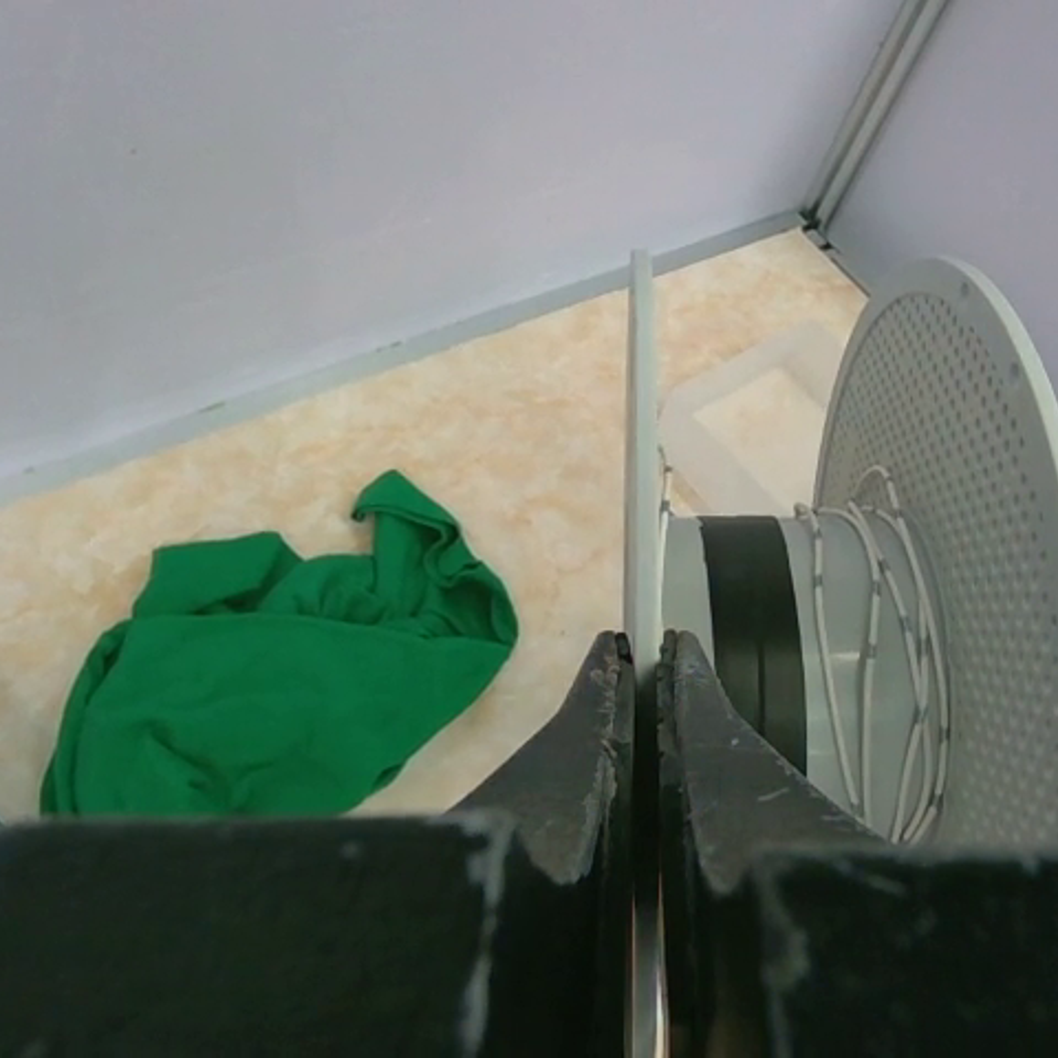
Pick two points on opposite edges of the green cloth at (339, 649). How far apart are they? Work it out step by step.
Real span ≈ 24.9 cm
Endpoints: (58, 743), (506, 594)
Span in pixels = √((506 - 58)² + (743 - 594)²) = 472 px
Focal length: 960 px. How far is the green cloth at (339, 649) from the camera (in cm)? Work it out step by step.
Distance = focal length · real span / span in pixels = 960 · 24.9 / 472 = 50.6 cm
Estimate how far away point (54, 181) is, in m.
0.478
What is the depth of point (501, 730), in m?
0.579
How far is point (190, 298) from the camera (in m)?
0.590
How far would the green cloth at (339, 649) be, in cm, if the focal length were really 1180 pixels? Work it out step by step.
Distance = focal length · real span / span in pixels = 1180 · 24.9 / 472 = 62.2 cm
